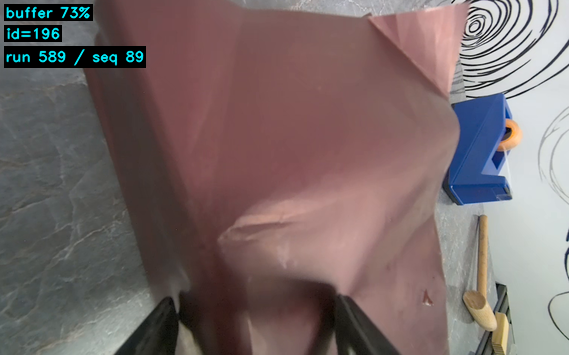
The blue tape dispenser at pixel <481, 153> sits forty centimetres from the camera.
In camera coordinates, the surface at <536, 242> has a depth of fifty-seven centimetres.
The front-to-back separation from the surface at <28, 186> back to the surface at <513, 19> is forty-three centimetres.
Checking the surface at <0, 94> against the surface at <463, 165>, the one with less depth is the surface at <0, 94>.
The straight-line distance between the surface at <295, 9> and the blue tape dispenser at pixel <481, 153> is thirty-five centimetres.
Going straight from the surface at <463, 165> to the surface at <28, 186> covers forty-eight centimetres.
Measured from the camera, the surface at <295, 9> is twenty-one centimetres away.
